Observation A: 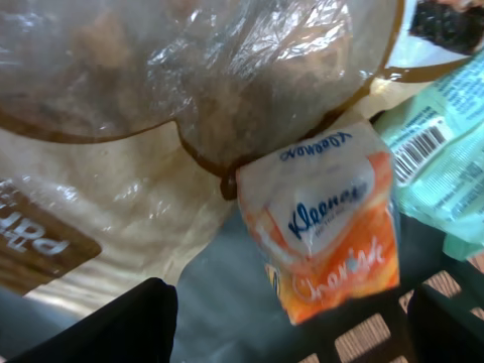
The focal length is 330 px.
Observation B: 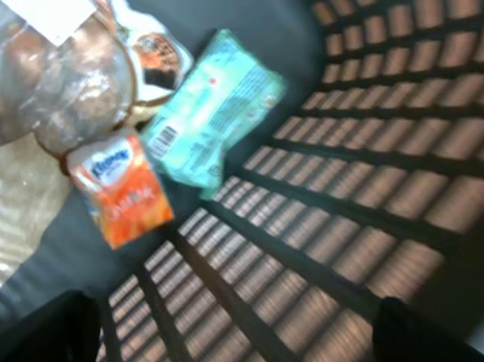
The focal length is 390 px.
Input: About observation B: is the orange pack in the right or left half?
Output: left
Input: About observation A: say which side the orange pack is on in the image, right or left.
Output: right
